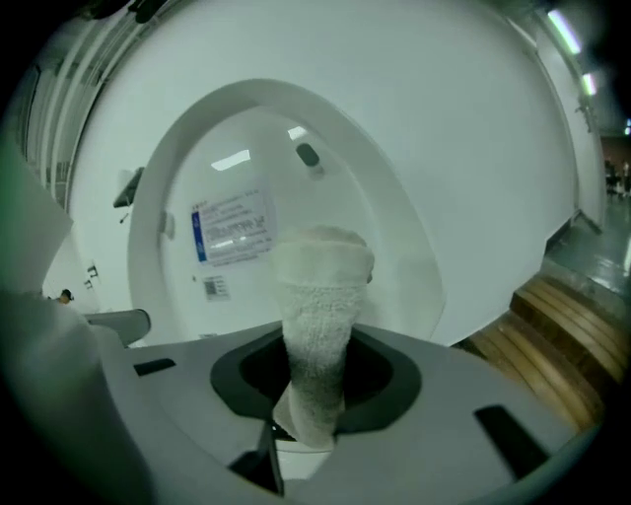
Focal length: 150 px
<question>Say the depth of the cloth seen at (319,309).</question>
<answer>In this image, the depth of the cloth seen at (319,309) is roughly 7.0 cm.</answer>
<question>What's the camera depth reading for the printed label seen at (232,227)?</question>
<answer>The distance from the camera to the printed label seen at (232,227) is 19.2 cm.</answer>
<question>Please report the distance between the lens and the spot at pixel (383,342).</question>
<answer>Seen from the camera, the spot at pixel (383,342) lies at a depth of 6.7 cm.</answer>
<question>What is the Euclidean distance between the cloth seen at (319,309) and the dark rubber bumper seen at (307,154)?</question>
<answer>The straight-line distance between the cloth seen at (319,309) and the dark rubber bumper seen at (307,154) is 17.1 cm.</answer>
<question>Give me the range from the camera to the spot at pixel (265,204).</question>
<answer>The range from the camera to the spot at pixel (265,204) is 18.6 cm.</answer>
